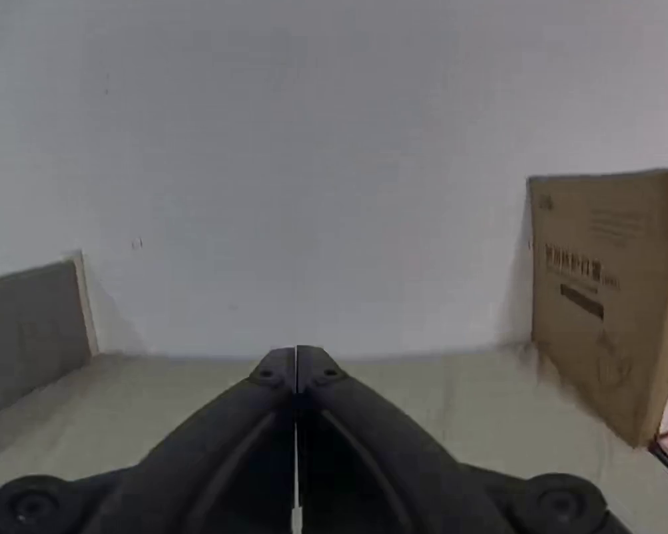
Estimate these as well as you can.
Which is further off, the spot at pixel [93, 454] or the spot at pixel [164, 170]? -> the spot at pixel [164, 170]
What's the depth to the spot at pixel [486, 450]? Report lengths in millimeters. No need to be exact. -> approx. 656 mm
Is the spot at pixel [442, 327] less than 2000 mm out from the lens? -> yes
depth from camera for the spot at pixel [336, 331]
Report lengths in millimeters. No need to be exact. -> approx. 1159 mm
